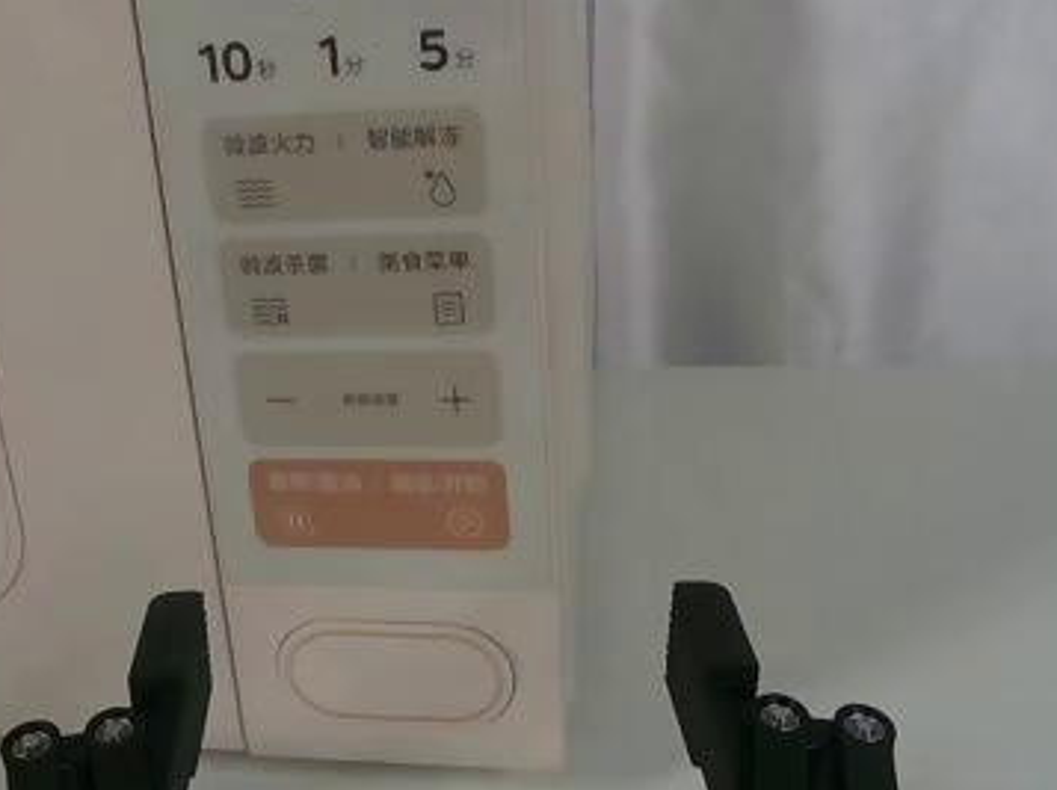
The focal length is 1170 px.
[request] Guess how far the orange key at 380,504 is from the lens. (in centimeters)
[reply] 26.1 centimeters.
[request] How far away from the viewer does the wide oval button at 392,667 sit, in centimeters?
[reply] 27.6 centimeters.
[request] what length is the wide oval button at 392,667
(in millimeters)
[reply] 55 millimeters.
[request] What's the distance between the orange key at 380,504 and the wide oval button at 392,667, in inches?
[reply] 1.8 inches.
